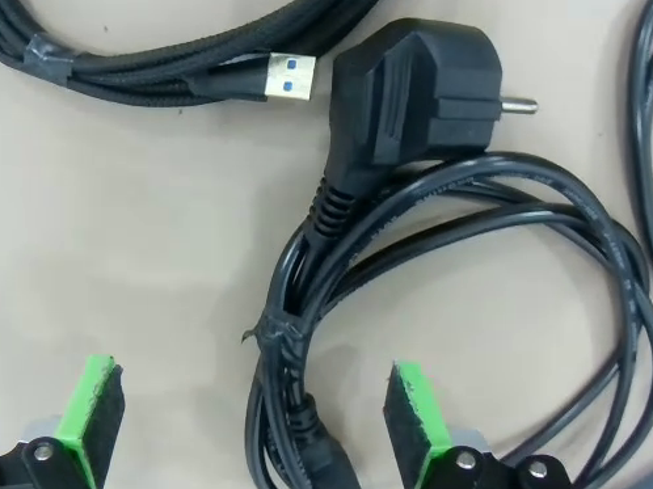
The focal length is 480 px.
- Need the farther of the surface at (253,125) and the chunky plug located at (421,76) from the camera.
[A] the surface at (253,125)
[B] the chunky plug located at (421,76)
- A
- Distance, the surface at (266,135) to the chunky plug located at (421,76), in metres? Round it.
- 0.06 metres
- Compute the depth of the surface at (533,223) in camera coordinates.
[A] 0.23 metres
[B] 0.15 metres
[C] 0.36 metres
[D] 0.55 metres
- B
- What's the distance to the surface at (34,416) from the camera position?
[A] 0.69 metres
[B] 0.36 metres
[C] 0.19 metres
[D] 0.10 metres
- C
- From the camera's viewpoint, is the surface at (266,135) closer in than the surface at (521,467)?
[A] No
[B] Yes
- A
- Tell me how far into the scene the surface at (525,3) sits, measured from the camera.
[A] 0.03 metres
[B] 0.07 metres
[C] 0.02 metres
[D] 0.13 metres
- D
